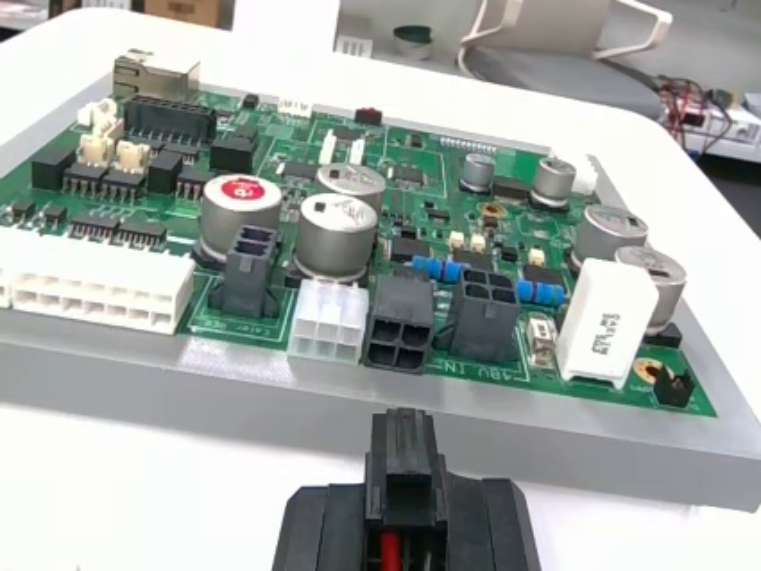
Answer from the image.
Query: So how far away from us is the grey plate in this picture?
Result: Roughly 140 millimeters.
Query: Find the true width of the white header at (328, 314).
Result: Roughly 15 millimeters.
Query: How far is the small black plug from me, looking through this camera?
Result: Roughly 104 millimeters.
